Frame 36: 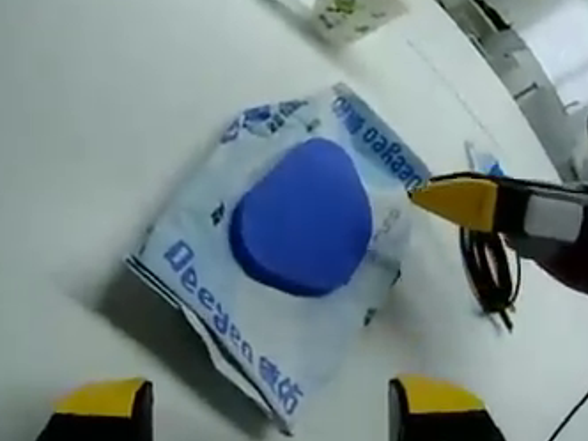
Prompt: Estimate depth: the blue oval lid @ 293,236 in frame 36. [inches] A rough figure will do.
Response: I'd say 8 in.

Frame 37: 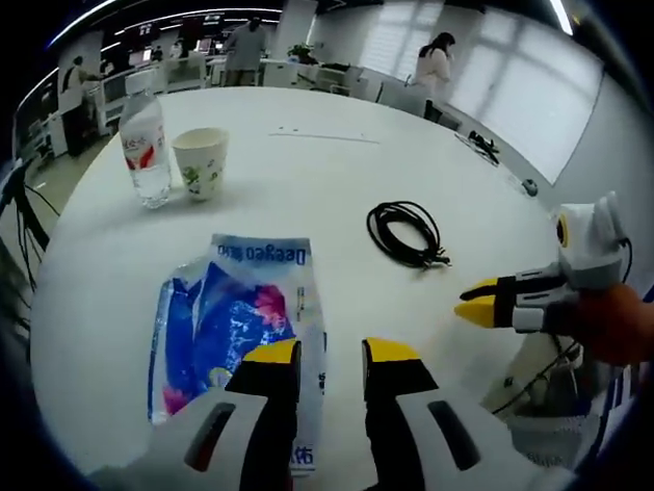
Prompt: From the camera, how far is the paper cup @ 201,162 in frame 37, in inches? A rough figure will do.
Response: About 8 in.

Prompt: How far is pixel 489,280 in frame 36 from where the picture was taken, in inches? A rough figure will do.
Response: 13 in, roughly.

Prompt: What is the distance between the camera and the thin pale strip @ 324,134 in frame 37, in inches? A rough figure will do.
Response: That's 19 in.

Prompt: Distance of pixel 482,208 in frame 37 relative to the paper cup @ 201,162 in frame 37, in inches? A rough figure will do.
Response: Just about 24 in.

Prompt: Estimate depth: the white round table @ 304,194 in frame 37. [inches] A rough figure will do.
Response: Roughly 12 in.

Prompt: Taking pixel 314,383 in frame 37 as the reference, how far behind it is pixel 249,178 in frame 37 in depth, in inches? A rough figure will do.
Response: 6 in farther.

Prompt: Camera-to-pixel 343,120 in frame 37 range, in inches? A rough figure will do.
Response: It's roughly 24 in from the lens.

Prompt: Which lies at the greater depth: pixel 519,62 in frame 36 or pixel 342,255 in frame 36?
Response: I think pixel 519,62 in frame 36.

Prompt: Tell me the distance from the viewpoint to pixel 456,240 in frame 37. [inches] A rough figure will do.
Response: It's roughly 13 in from the lens.

